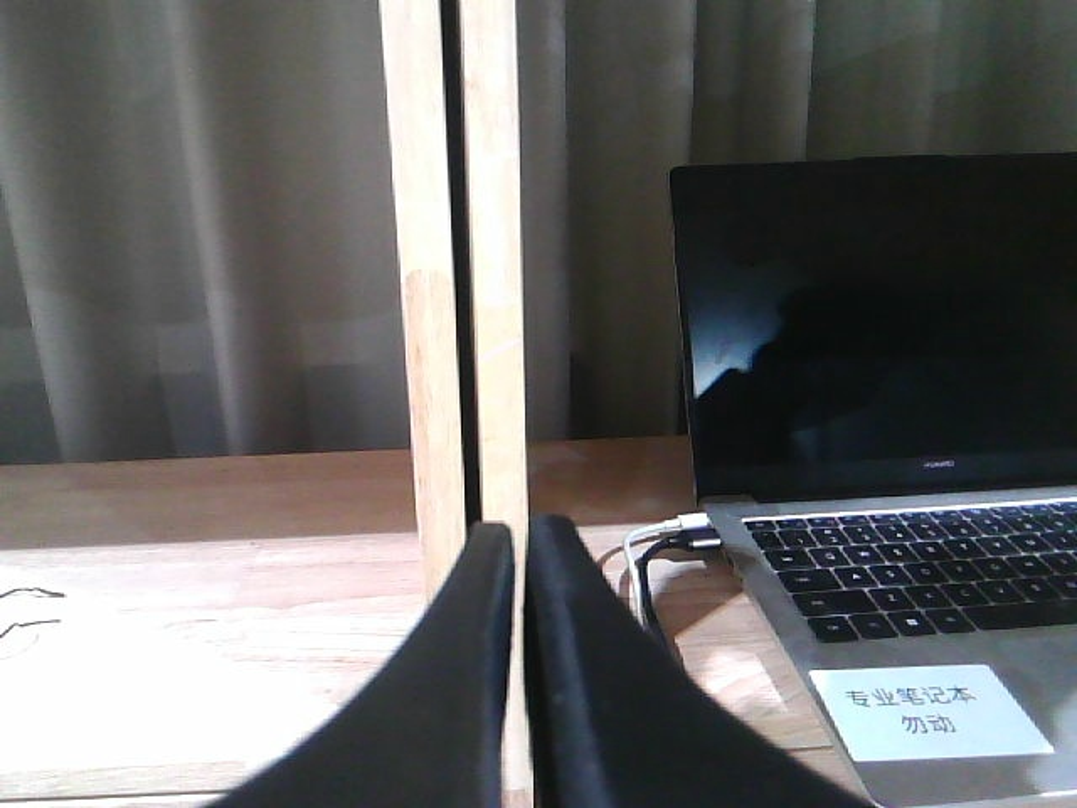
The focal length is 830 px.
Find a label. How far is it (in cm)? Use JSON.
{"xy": [929, 711], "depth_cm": 33.7}
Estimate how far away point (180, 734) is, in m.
0.349
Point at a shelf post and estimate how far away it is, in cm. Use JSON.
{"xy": [428, 253], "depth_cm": 27.4}
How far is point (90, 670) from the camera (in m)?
0.390
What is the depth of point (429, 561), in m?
0.287
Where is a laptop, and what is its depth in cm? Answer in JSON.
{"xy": [877, 337], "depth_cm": 51.7}
